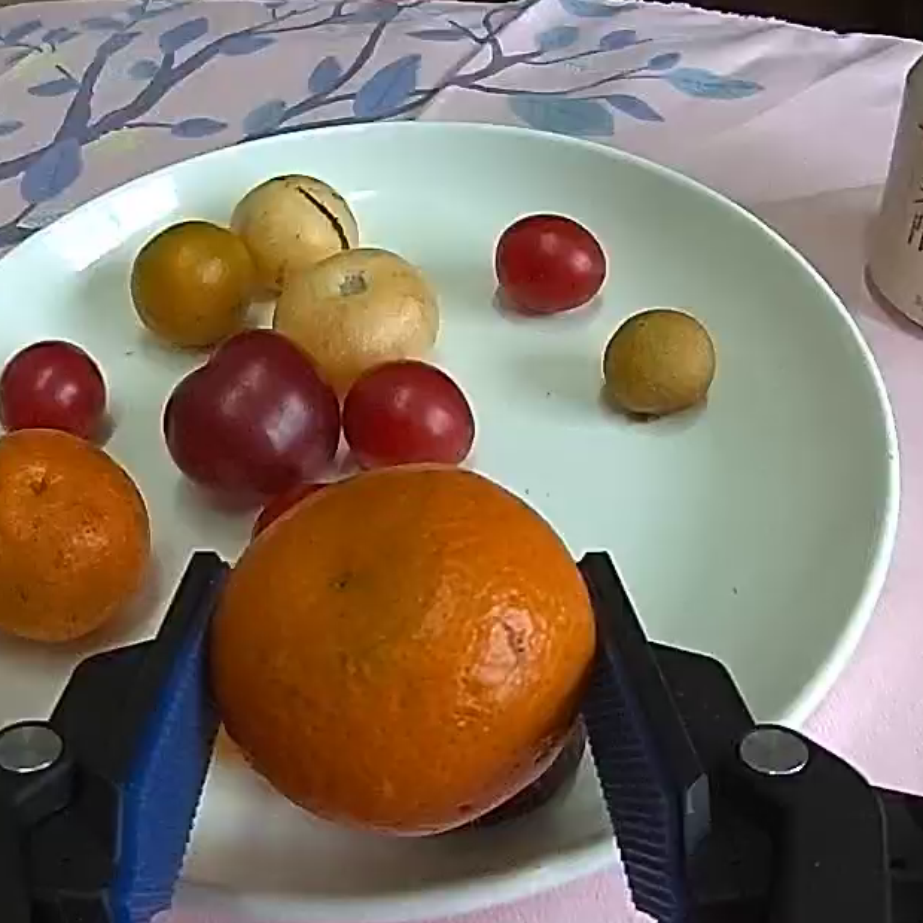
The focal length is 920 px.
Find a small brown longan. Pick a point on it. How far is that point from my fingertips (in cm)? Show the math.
Where the fingertips would meet: at (410, 598), depth ≈ 12.9 cm
Small brown longan: at (660, 362), depth ≈ 22.3 cm
Ahead = object depth - fingertip depth = 22.3 - 12.9 = 9.4 cm
Right of the fingertips ≈ 6.3 cm
Down from the fingertips ≈ -3.2 cm
Straight-line distance = √(ahead² + right² + down²) = √(9.4² + 6.3² + (-3.2)²) = 11.8 cm
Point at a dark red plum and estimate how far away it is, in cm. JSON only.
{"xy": [253, 414], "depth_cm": 19.9}
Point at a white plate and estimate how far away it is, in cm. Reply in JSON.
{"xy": [771, 523], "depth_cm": 19.4}
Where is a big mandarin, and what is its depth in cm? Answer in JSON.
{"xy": [402, 649], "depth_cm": 9.1}
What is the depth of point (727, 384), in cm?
23.2
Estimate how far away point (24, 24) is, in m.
0.523
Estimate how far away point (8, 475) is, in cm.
17.6
